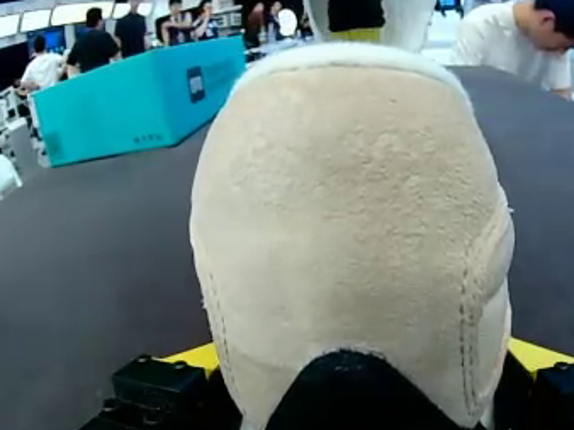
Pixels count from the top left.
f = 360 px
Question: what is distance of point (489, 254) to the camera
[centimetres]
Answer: The depth is 6.1 centimetres.

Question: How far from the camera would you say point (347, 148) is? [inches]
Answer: I'd estimate 2.4 inches.

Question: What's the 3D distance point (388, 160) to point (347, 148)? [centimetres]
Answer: Estimated: 0.8 centimetres.

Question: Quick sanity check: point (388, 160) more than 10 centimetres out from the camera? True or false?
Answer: false

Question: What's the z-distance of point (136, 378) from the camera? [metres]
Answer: Approximately 0.073 metres.

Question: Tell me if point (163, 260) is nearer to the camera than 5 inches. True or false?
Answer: false

